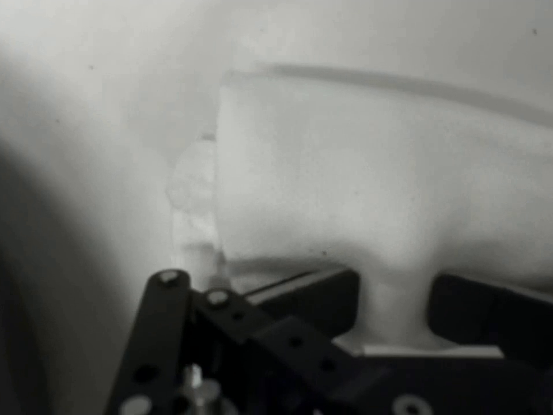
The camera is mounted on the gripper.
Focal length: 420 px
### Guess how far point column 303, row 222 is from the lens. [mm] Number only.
135

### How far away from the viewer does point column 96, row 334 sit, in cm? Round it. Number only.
17

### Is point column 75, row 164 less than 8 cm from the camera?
No.

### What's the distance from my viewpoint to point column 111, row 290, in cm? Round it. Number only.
17

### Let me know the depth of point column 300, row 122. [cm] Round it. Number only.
13

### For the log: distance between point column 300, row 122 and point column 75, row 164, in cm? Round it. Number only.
9

